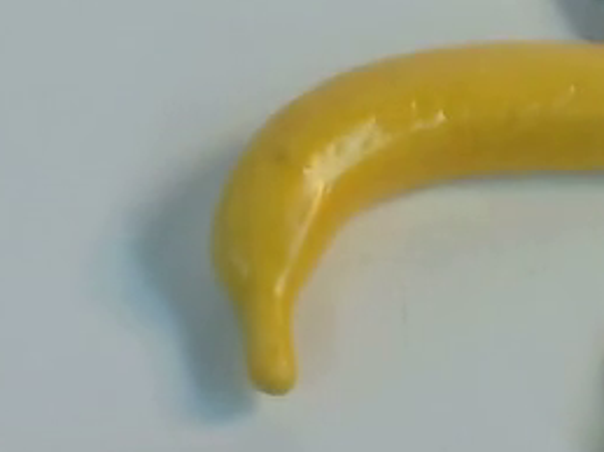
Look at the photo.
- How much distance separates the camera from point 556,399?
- 14.8 inches
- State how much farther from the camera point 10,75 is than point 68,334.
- 2.4 inches
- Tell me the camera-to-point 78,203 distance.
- 16.4 inches
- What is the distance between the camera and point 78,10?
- 18.4 inches
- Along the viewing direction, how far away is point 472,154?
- 16.2 inches
